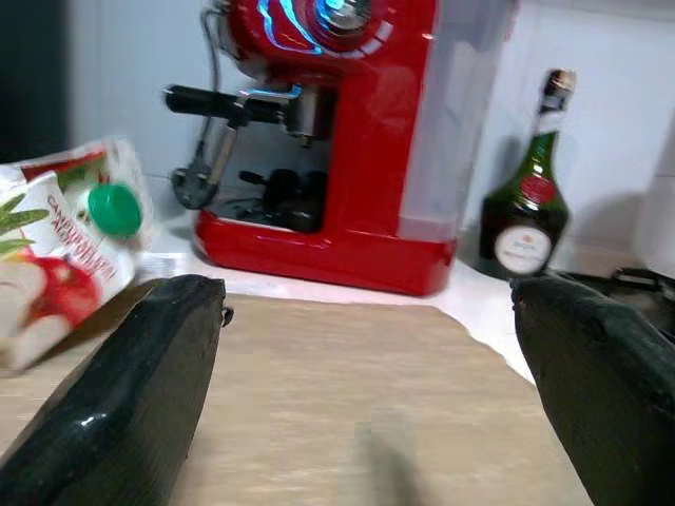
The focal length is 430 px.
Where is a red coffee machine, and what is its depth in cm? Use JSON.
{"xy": [354, 74], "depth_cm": 34.9}
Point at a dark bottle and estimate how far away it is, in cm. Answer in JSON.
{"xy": [525, 215], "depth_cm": 47.1}
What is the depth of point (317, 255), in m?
0.383
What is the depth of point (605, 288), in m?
0.487
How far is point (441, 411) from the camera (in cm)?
20.4
